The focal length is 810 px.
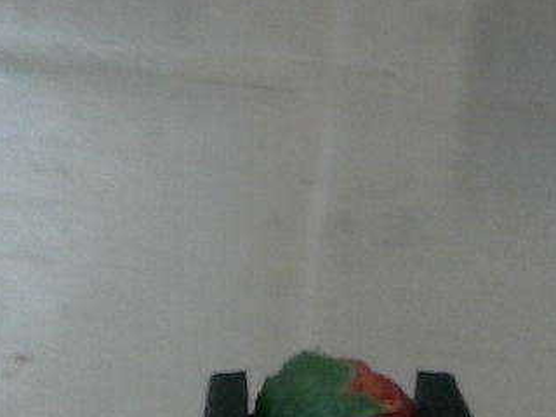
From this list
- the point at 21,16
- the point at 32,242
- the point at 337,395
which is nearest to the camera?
the point at 337,395

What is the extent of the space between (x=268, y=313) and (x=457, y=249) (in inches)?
2.67

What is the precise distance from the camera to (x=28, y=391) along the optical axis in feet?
0.95

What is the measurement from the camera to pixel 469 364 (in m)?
0.29

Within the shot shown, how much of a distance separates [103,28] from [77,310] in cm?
9.7

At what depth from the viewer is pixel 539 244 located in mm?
274

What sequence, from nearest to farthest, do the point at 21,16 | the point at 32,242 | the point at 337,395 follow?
the point at 337,395
the point at 21,16
the point at 32,242

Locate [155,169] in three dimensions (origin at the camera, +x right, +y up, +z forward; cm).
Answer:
(-4.0, 1.3, 26.5)

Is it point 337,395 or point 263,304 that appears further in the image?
point 263,304

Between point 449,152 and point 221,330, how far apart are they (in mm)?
98

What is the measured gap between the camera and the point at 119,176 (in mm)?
266

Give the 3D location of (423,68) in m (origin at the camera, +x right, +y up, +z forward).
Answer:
(0.046, 0.045, 0.255)

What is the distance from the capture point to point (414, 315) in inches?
11.07

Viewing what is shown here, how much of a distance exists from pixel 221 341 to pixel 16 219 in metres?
0.08

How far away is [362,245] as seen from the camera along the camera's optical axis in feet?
0.90

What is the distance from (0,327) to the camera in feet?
0.93

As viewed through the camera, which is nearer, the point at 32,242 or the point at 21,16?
the point at 21,16

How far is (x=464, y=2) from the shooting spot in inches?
9.81

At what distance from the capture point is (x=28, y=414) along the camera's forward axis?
29.2 centimetres

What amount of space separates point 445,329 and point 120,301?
0.367ft

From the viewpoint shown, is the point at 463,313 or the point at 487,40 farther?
the point at 463,313

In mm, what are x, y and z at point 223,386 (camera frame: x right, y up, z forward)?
(-10, -33, 156)
